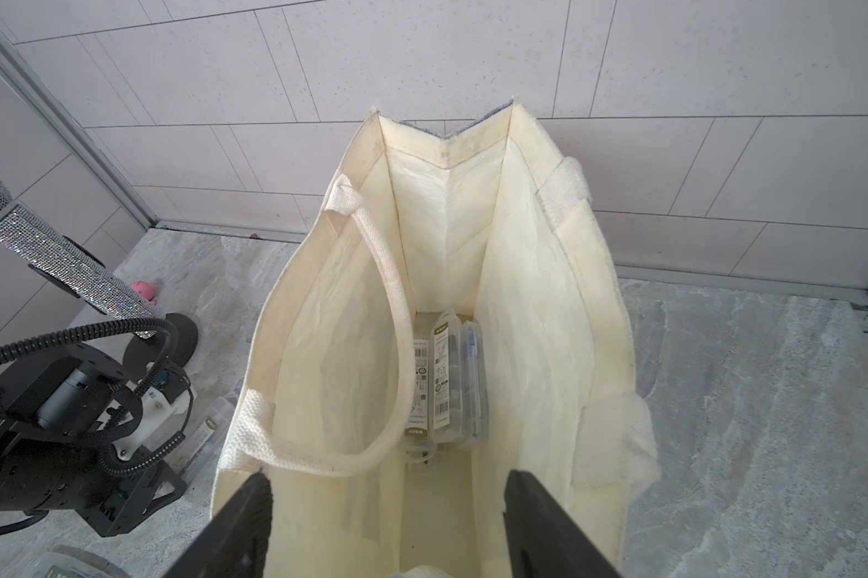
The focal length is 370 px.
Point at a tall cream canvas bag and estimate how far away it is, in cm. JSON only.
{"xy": [458, 221], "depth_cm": 35.4}
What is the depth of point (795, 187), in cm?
38.9
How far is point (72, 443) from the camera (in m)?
0.31
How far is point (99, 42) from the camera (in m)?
0.53
